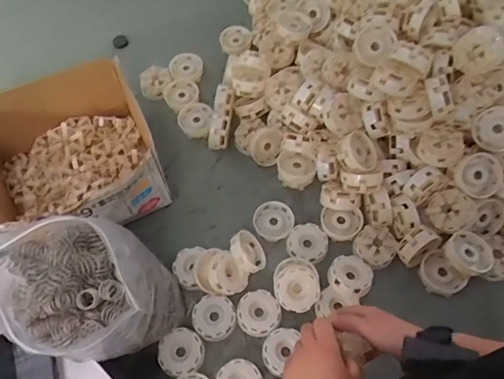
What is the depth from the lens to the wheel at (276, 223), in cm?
72.7
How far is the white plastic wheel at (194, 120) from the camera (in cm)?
82.5
